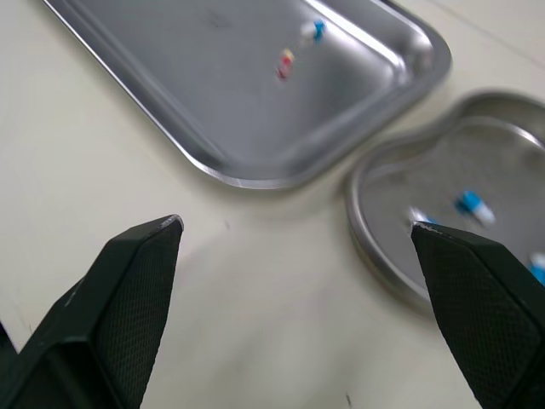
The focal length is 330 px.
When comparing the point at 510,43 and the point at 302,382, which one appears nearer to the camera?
the point at 302,382

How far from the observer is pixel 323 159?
16.9cm

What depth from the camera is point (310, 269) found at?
0.167 meters

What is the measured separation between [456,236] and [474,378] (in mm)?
32

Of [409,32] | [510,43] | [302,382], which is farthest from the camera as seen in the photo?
[510,43]

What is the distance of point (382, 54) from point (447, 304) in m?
0.238

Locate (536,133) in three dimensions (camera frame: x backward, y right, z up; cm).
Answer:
(-22.6, 18.6, 5.2)

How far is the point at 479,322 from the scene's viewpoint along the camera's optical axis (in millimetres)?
70

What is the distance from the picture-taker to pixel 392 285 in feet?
0.518

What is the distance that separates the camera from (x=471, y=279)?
0.237ft

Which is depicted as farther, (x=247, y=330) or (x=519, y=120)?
(x=519, y=120)

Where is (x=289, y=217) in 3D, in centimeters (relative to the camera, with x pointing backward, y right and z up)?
(-18.1, 1.0, -0.5)

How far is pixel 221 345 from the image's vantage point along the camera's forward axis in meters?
0.142

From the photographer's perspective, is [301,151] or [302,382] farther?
[301,151]

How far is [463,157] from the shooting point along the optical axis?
21.5 centimetres

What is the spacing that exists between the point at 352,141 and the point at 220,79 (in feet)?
0.352

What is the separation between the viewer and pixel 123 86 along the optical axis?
180 mm

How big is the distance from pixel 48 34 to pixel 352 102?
0.732 feet

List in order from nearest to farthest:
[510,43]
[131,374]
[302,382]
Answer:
[131,374] < [302,382] < [510,43]

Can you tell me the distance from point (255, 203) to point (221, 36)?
150 mm

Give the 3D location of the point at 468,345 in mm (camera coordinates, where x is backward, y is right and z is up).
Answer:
(-73, 44, -31)

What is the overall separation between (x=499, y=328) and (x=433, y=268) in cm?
2.7

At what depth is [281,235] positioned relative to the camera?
17.5cm
